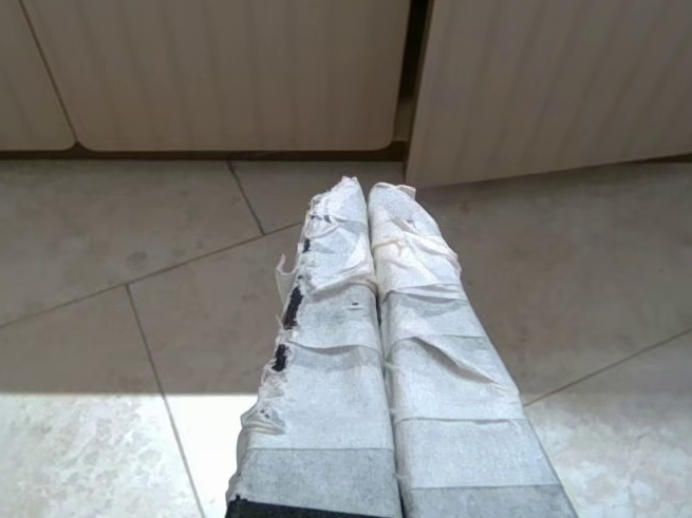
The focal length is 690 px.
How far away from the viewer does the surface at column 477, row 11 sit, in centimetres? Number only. 75.9
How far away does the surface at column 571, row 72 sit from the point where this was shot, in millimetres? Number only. 840
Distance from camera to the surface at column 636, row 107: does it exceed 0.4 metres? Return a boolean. true
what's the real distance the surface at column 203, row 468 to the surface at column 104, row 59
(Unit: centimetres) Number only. 48.6
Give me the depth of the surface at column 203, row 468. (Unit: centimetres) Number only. 74.4
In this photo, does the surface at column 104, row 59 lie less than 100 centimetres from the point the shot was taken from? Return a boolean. true
